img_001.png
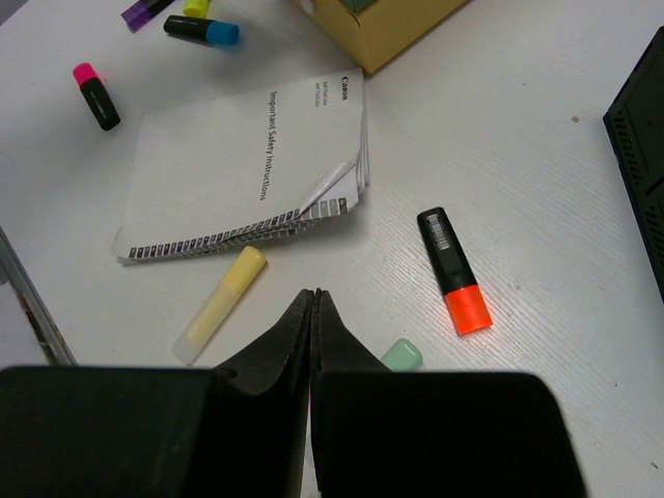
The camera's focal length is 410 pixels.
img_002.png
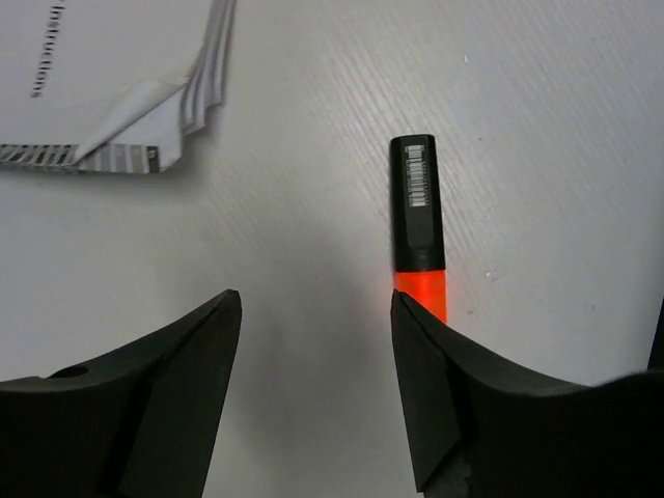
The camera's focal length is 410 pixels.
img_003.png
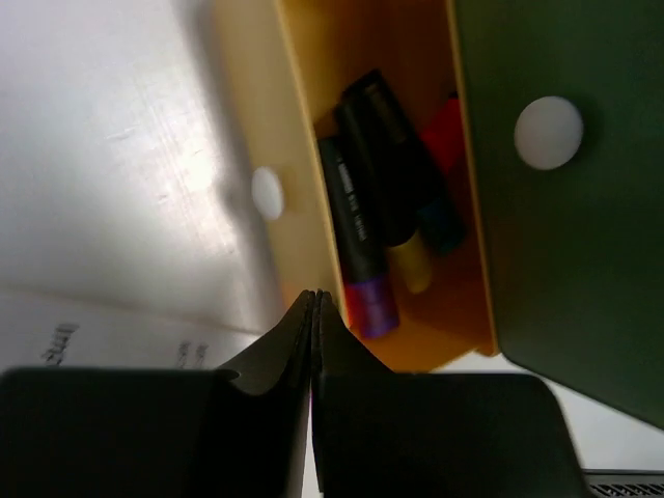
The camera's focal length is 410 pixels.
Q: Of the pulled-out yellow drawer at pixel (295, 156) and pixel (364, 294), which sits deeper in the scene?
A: Pixel (364, 294)
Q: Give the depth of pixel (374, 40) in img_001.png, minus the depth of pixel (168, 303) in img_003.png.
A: 0.184 m
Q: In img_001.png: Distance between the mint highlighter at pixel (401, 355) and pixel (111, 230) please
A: 0.330 m
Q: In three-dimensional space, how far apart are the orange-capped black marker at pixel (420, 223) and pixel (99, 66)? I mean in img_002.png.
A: 0.191 m
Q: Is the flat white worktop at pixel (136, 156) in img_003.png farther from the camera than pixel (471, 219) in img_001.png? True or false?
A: False
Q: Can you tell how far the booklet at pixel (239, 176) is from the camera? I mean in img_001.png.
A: 0.400 m
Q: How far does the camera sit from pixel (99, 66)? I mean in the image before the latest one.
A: 0.214 m
